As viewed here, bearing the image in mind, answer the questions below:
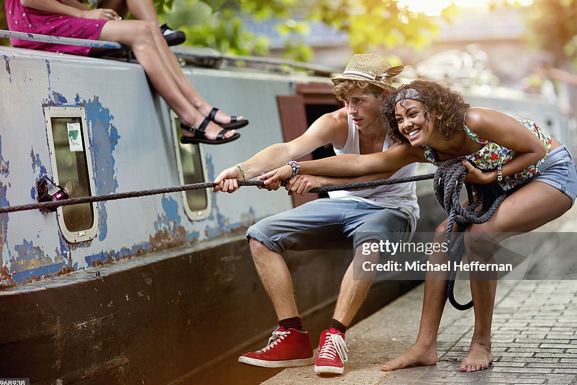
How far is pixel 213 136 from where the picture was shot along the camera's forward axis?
16.5ft

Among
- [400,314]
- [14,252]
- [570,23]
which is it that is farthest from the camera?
[570,23]

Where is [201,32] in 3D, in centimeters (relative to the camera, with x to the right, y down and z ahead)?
(-125, -228, 1109)

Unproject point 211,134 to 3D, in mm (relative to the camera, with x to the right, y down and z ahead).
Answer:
(-499, -374, 5027)

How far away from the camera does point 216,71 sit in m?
6.24

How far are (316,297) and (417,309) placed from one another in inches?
35.0

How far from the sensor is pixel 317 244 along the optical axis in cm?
482

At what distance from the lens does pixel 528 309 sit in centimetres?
623

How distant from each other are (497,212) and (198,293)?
2047 mm

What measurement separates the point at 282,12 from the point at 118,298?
279 inches

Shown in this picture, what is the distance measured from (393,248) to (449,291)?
0.44m

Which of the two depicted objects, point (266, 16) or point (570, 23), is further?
point (570, 23)

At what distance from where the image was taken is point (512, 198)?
442cm

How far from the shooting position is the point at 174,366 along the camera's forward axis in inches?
197

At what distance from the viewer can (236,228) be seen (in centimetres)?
602

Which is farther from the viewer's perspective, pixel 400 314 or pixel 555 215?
pixel 400 314

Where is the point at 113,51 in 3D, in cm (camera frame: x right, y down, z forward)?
(-119, -96, 527)

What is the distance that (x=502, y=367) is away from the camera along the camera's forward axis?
15.0 ft

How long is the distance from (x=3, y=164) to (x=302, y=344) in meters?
1.97

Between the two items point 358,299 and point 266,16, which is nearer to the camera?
point 358,299

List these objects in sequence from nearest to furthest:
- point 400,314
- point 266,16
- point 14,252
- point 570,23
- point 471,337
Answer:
1. point 14,252
2. point 471,337
3. point 400,314
4. point 266,16
5. point 570,23

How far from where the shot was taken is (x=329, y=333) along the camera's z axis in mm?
4431

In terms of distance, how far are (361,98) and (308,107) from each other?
2.74 m
